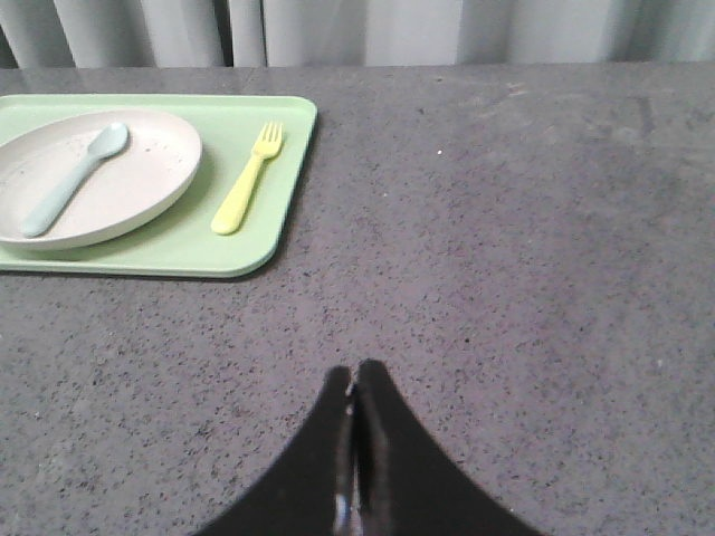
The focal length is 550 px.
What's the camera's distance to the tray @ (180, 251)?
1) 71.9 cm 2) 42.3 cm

2

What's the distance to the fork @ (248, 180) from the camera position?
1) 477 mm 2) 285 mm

1

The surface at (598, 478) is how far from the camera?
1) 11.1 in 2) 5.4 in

1

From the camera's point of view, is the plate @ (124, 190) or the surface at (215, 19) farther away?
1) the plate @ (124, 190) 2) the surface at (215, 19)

2

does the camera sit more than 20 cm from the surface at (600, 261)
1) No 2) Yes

2

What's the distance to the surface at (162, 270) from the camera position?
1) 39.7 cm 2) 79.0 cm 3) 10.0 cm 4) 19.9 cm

1

